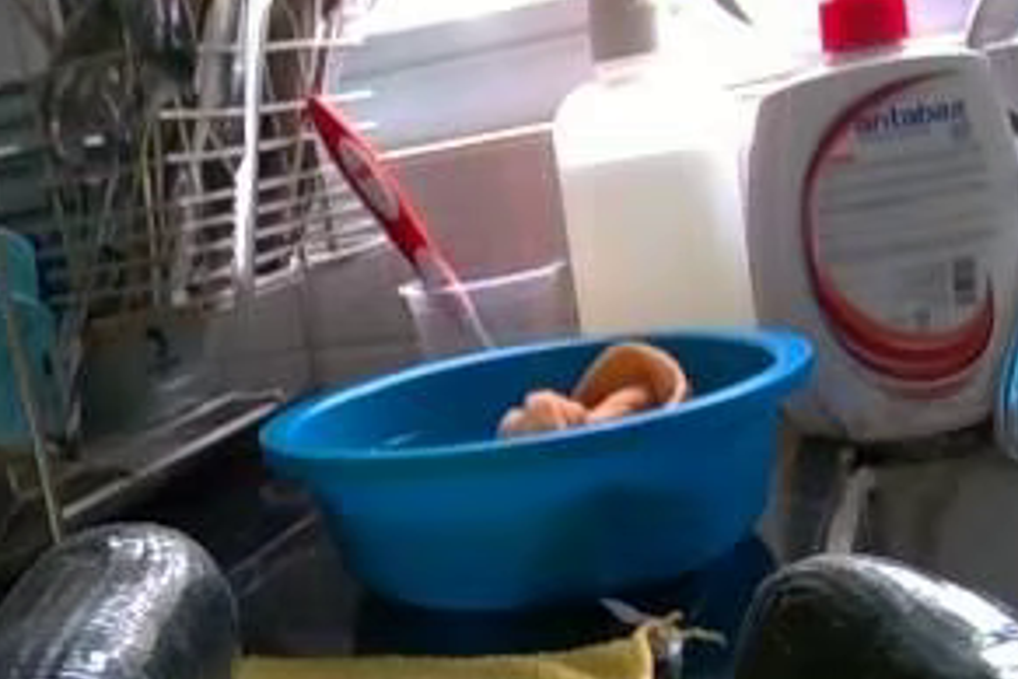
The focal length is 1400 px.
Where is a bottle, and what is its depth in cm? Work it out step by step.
Position in the image: (883, 166)
Opposite edges: (748, 173), (1013, 146)
Size in pixels = √((1013 - 748)² + (173 - 146)²) = 266 px
Physical size ≈ 8.9 cm
Depth = focal length × physical size / size in pixels = 1400 × 8.9 / 266 = 46.8 cm
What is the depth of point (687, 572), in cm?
39.1
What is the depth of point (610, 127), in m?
0.54
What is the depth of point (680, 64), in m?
0.52
